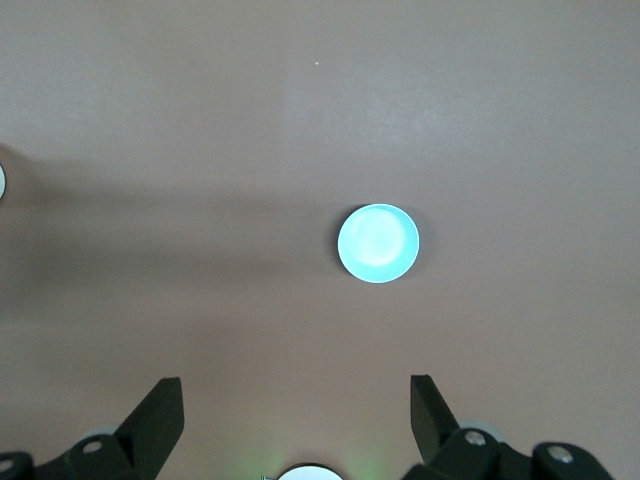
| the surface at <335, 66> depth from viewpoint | 54.7 cm |
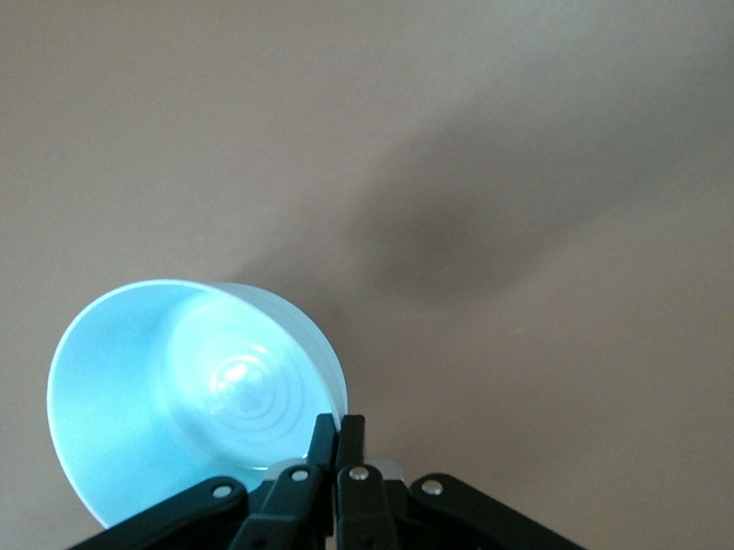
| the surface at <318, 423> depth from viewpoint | 15.1 cm |
